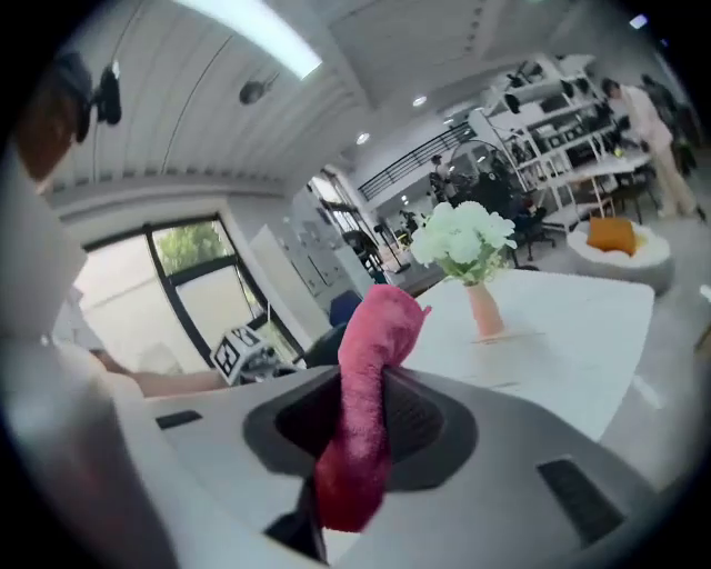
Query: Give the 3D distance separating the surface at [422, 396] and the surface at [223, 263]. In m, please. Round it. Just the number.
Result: 2.4
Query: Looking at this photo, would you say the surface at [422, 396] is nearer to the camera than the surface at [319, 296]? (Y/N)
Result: Y
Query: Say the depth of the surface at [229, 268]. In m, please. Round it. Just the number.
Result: 1.8
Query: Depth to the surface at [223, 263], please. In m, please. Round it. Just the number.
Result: 1.7
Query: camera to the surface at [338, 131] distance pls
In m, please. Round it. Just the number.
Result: 2.0
